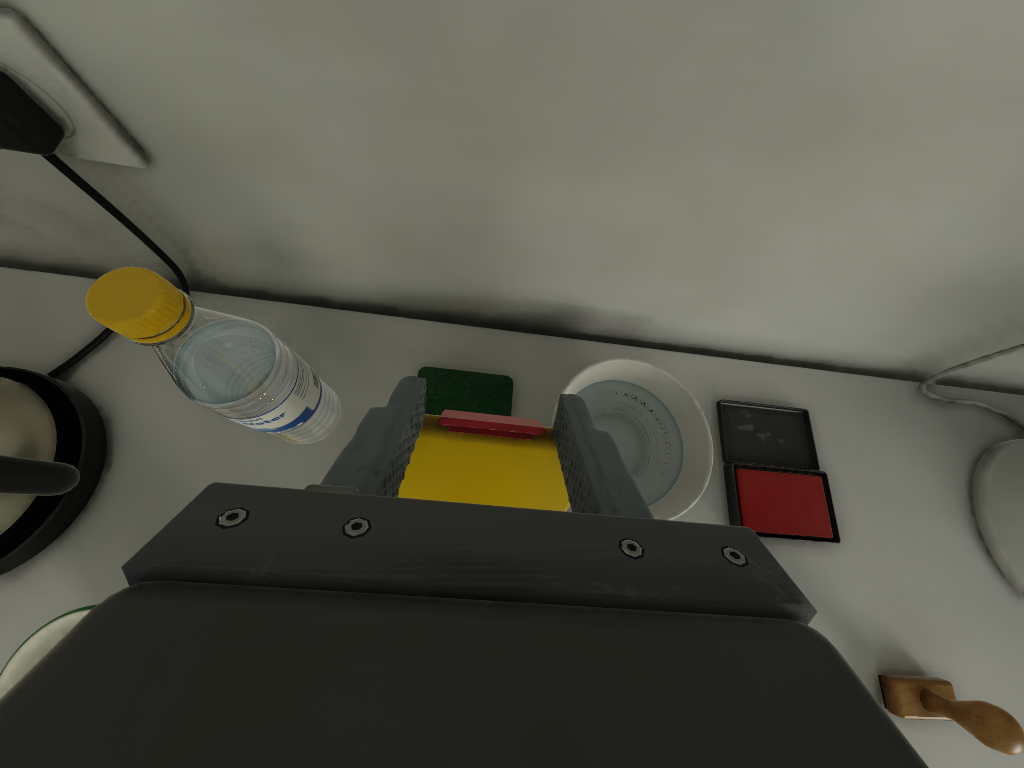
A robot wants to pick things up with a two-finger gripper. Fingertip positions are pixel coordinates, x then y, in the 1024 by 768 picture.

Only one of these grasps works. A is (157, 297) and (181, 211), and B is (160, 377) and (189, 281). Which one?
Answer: B

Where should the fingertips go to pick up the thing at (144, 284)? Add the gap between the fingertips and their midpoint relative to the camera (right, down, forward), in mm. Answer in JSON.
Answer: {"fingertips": [[129, 366], [215, 288]], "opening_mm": 55, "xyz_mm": [-177, -30, 195]}

